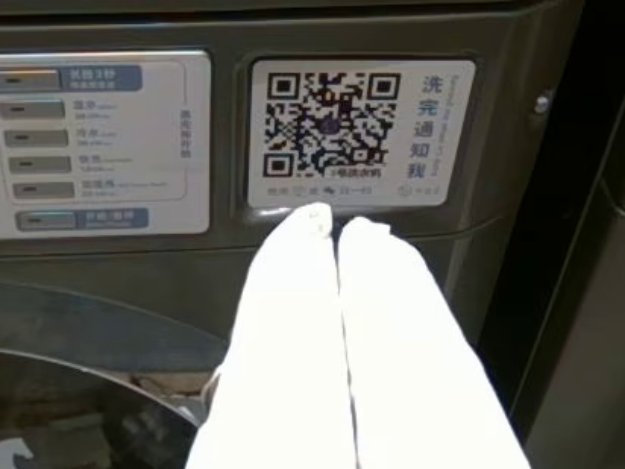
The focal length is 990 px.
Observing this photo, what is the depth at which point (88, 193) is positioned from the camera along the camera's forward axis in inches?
18.40

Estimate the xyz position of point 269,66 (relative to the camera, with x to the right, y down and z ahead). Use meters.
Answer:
(-0.020, -0.073, 0.444)

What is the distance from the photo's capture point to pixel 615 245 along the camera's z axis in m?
0.564

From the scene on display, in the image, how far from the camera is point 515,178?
0.527 m

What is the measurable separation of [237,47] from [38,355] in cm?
23.6

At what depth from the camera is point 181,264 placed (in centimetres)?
51.0

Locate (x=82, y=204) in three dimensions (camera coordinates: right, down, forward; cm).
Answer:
(-10.9, -1.4, 47.1)

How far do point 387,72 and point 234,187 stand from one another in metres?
0.090

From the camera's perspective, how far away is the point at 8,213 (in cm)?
46.8

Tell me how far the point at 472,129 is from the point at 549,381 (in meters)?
0.237

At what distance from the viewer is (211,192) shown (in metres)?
0.483

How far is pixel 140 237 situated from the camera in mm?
490

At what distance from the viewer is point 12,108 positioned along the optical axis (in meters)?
0.430

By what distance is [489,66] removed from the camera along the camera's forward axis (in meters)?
0.461

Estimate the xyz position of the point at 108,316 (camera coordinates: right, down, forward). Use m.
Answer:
(-0.113, 0.045, 0.544)
